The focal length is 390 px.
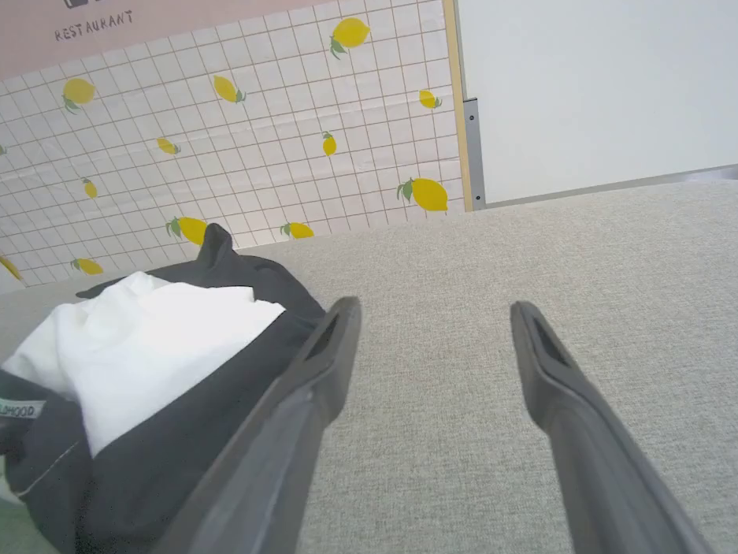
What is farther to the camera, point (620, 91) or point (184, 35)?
point (620, 91)

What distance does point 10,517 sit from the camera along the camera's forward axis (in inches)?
8.44

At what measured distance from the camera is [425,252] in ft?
1.15

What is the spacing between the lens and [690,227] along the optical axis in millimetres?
301

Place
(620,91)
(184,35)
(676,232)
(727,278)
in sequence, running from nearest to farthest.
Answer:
(727,278) → (676,232) → (184,35) → (620,91)

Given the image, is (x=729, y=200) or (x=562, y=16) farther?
(x=562, y=16)

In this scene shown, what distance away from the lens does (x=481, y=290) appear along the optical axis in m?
0.28

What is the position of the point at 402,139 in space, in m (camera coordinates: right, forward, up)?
(0.075, 0.857, 0.304)

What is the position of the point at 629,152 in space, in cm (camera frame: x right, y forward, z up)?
(72.0, 98.6, 34.6)

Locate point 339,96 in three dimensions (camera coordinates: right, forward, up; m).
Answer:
(-0.062, 0.825, 0.379)

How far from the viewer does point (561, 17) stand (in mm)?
844

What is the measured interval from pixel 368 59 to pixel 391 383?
0.75m

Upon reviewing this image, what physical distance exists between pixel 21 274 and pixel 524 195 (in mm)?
1431

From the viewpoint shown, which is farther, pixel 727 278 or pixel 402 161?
pixel 402 161

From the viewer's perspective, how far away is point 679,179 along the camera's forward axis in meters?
1.00

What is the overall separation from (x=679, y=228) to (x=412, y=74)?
63.7 cm

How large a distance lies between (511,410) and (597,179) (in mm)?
1083

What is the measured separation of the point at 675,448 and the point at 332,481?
0.514 feet

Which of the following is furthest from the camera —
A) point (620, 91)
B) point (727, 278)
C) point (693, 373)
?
point (620, 91)

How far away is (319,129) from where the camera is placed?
0.87m

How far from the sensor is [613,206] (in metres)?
0.36

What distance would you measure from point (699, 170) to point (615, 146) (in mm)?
274

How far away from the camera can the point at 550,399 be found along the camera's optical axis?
0.248 feet
